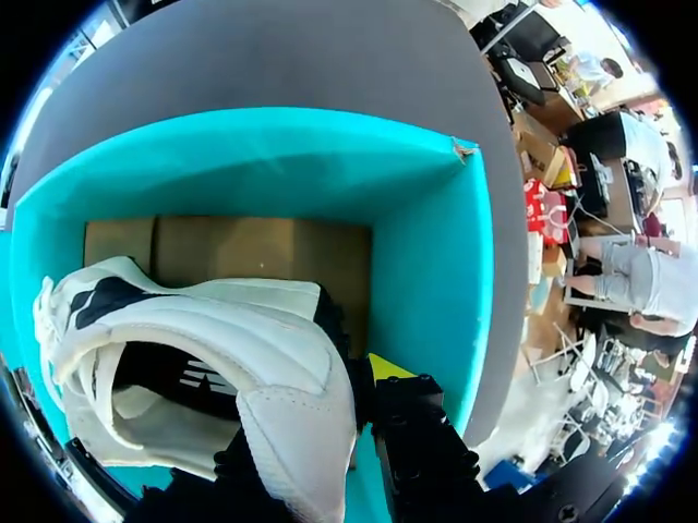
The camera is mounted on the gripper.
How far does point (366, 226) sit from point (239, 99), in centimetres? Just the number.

20.0

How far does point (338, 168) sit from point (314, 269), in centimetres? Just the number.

11.4

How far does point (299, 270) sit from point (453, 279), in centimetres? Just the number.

13.5

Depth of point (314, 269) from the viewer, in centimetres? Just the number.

19.5

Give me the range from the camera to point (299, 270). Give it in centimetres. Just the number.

19.2

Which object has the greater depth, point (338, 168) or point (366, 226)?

point (366, 226)

